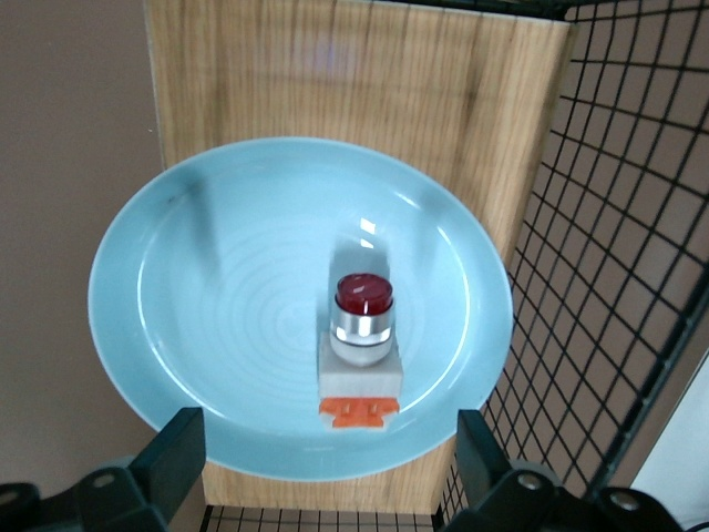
Operator: depth from camera for point (121, 443)
[centimeters] Leave out the unit.
Robot: 47.5
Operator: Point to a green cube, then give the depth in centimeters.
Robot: green cube not visible
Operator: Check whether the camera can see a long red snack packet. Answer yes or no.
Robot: no
Operator: If you measured straight from the plate at pixel (222, 310) to point (562, 286) with a ruler, what would you get in centimeters? Leave out the unit.
Robot: 15.0
